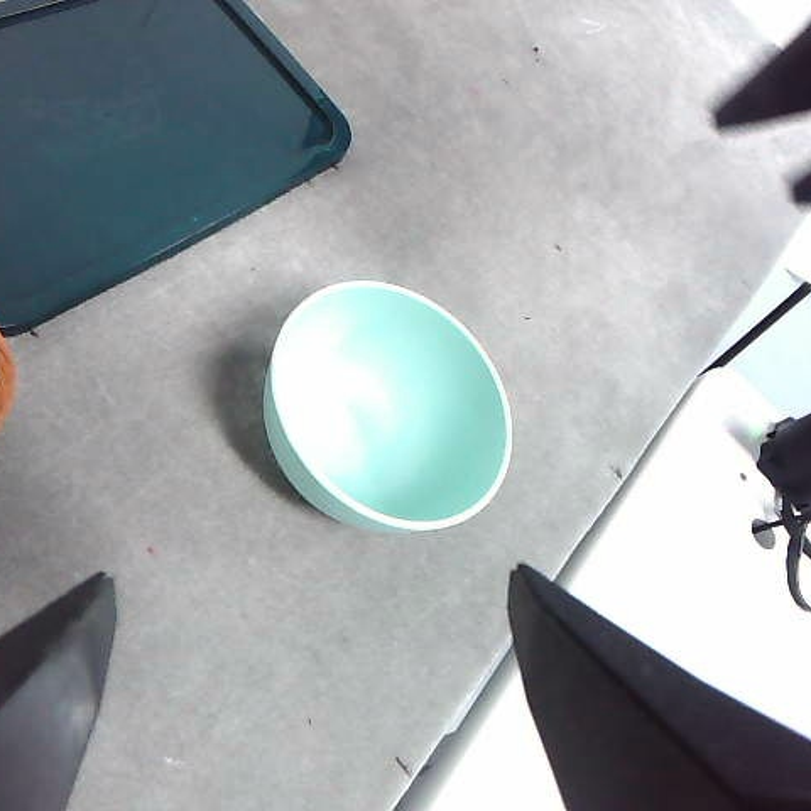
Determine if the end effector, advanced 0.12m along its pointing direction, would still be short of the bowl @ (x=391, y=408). Yep.
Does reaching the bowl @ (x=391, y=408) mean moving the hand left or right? right
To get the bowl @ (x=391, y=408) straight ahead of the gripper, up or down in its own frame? Down.
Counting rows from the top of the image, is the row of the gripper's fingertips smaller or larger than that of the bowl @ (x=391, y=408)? Larger.
